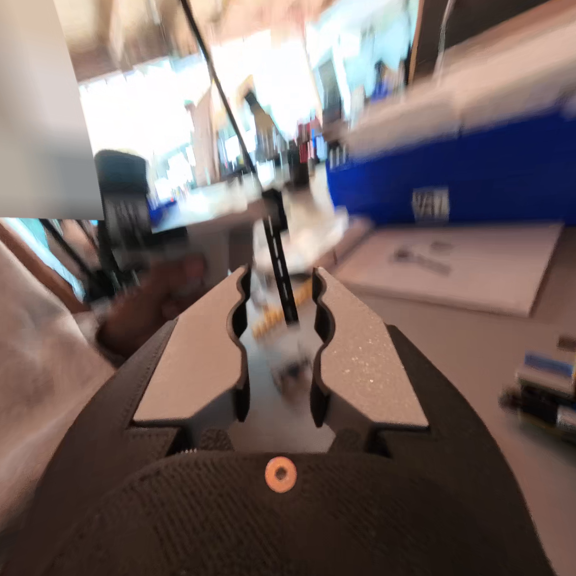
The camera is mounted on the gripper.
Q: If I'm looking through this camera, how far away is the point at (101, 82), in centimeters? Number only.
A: 416.6
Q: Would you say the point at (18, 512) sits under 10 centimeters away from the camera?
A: No
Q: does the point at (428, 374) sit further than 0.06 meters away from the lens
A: Yes
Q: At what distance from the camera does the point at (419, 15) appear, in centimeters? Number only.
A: 42.3
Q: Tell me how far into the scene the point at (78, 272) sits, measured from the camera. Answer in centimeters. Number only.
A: 185.1
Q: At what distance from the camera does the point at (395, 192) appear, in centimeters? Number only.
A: 33.6
